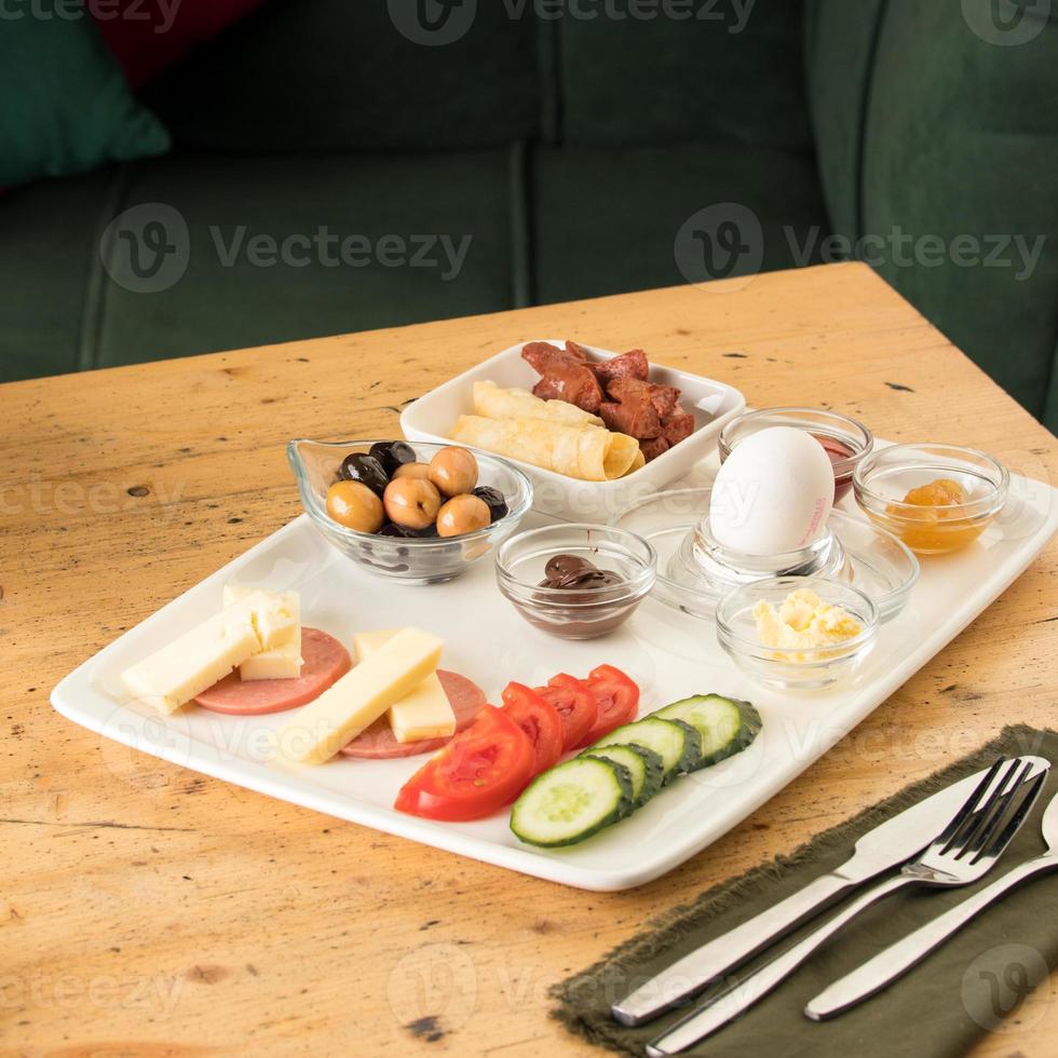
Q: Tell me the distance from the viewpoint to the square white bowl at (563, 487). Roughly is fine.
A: Approximately 94 cm
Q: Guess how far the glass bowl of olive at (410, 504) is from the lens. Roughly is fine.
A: Approximately 91 cm
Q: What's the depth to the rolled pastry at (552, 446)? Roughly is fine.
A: Approximately 96 cm
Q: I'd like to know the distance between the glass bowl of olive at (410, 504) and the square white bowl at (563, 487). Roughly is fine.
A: Approximately 8 cm
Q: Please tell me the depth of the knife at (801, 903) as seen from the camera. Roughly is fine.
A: Approximately 73 cm
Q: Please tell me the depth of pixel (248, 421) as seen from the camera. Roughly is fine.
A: Approximately 108 cm
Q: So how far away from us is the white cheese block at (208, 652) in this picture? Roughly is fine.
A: Approximately 83 cm
